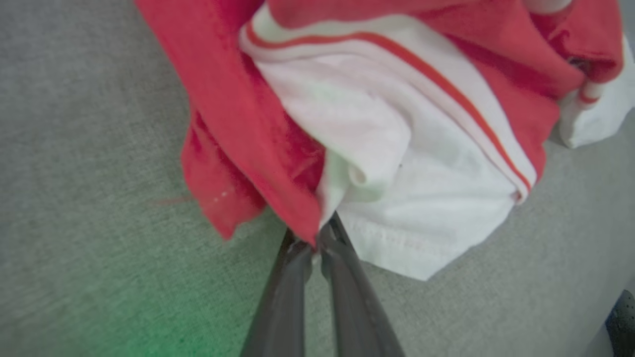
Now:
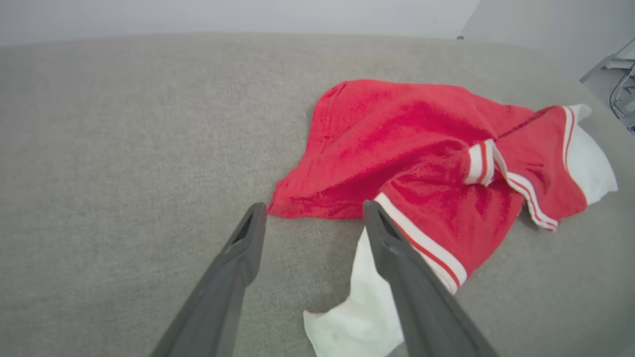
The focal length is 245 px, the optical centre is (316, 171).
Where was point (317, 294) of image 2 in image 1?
out of view
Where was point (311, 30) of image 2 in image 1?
out of view
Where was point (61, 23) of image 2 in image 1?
out of view
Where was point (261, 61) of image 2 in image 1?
out of view
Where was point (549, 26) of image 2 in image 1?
out of view
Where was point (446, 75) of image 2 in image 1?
out of view
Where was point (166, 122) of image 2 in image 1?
out of view
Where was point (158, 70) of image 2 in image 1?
out of view
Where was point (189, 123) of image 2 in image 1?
out of view
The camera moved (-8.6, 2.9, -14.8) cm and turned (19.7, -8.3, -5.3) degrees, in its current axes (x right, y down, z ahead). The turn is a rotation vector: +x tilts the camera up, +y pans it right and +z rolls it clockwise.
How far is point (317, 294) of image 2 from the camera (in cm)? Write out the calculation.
In image 1: out of view, so can't triangulate
Estimated depth ≈ 17.9 cm
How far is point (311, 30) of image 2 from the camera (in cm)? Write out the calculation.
In image 1: out of view, so can't triangulate
Estimated depth ≈ 52.2 cm
